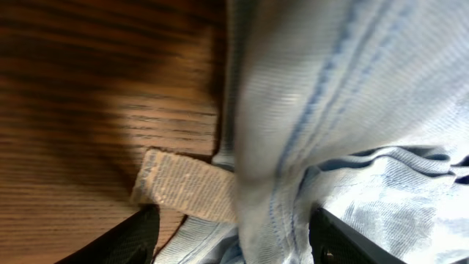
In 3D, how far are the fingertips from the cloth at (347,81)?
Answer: 6.5 centimetres.
